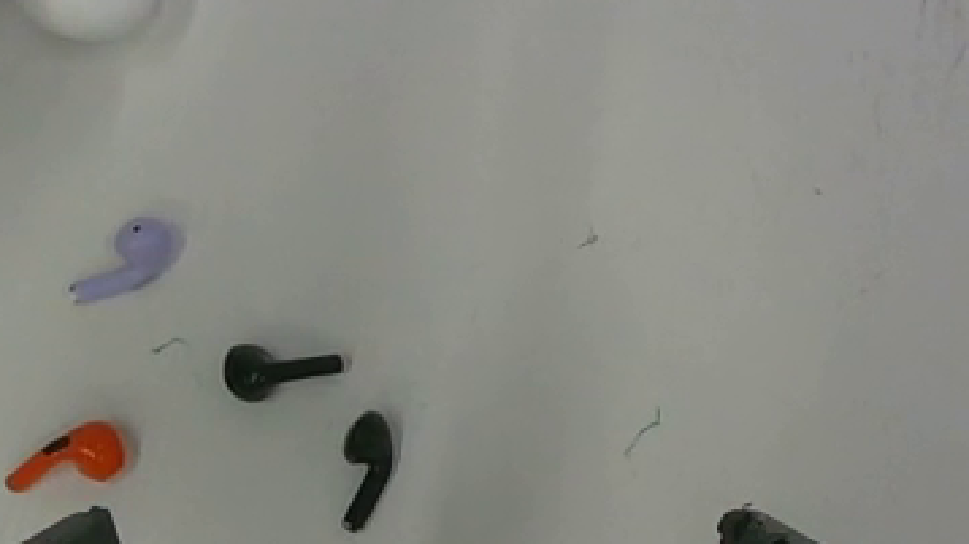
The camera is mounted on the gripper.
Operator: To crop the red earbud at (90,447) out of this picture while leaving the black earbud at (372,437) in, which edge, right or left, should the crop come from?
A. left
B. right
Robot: A
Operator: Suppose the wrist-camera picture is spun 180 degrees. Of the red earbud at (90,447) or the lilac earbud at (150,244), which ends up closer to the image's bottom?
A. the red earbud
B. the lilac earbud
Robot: B
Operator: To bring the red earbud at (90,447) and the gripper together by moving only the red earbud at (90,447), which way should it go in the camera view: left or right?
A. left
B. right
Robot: B
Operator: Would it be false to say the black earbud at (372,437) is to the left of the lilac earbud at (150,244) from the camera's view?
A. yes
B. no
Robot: A
